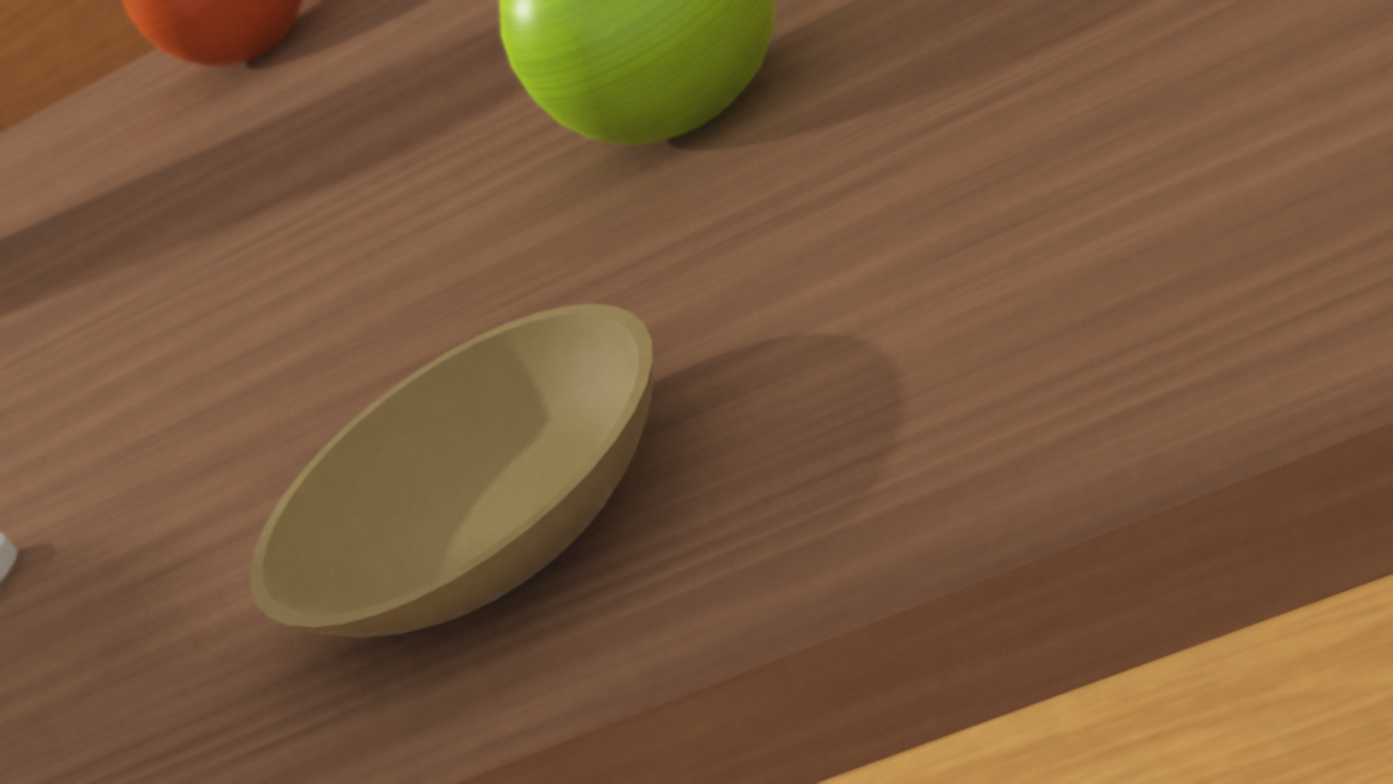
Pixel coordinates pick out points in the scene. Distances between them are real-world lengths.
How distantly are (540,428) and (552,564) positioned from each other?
0.04m

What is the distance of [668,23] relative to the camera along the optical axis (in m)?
0.53

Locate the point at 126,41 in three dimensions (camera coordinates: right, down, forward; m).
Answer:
(-0.301, -0.185, 1.223)

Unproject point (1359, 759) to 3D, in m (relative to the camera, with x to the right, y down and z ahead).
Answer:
(0.339, 0.188, 1.184)

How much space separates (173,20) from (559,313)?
0.39 metres

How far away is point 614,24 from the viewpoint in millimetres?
529

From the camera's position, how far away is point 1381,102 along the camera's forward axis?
40.8 cm

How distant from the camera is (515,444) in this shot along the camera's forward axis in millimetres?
471

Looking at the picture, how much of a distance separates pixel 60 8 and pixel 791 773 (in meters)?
0.94

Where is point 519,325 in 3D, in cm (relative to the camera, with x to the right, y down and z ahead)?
(-3.6, -1.4, 47.5)

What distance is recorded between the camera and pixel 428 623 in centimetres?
41.8

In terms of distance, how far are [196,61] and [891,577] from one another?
1.714 feet

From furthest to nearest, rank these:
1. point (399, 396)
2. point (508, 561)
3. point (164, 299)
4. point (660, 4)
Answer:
point (164, 299)
point (660, 4)
point (399, 396)
point (508, 561)

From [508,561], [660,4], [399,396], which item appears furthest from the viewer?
[660,4]

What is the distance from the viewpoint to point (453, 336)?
1.782 feet

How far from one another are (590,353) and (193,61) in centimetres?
41.2

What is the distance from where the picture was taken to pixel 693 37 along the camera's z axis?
532mm

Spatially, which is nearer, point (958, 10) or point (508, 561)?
point (508, 561)

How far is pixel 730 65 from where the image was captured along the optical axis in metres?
0.54

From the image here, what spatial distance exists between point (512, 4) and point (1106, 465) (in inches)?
9.19

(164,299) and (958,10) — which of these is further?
(164,299)

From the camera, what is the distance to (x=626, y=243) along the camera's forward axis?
533 mm

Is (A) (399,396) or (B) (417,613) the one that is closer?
(B) (417,613)
